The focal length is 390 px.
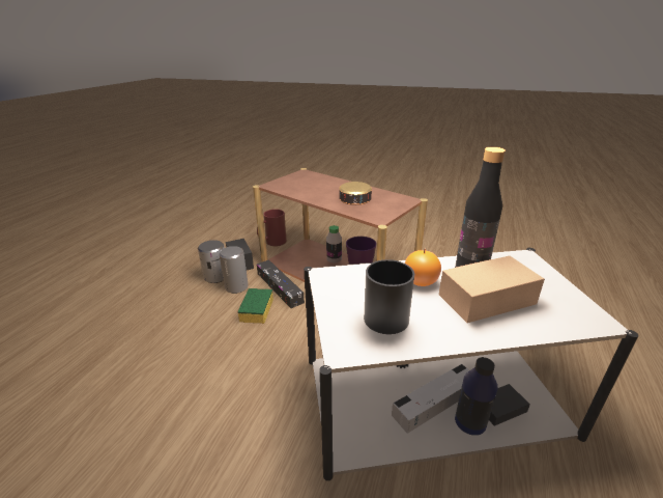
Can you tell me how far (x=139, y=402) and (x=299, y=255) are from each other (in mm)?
630

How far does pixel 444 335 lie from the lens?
1.910 ft

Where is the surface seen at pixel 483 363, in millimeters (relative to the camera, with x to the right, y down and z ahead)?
(256, 193, 652)

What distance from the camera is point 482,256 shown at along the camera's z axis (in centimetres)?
68.6

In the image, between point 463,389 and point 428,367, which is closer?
point 463,389

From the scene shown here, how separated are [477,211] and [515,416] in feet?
1.317

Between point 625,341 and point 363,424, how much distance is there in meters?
0.450

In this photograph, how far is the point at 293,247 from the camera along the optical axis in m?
1.315

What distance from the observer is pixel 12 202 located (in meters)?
1.706

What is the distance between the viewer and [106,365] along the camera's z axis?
34.19 inches

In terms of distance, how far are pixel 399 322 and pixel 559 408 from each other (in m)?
0.431

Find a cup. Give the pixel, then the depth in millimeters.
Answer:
(361,254), 1098 millimeters

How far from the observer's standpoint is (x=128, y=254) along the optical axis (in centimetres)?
129.9

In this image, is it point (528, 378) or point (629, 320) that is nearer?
point (528, 378)

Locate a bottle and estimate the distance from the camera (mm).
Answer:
[482, 213], 648 mm

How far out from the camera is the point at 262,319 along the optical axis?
978 mm

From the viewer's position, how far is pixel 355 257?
1109 mm

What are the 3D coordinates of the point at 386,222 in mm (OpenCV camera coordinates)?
(128, -61, 897)

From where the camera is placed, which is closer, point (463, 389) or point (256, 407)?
point (463, 389)
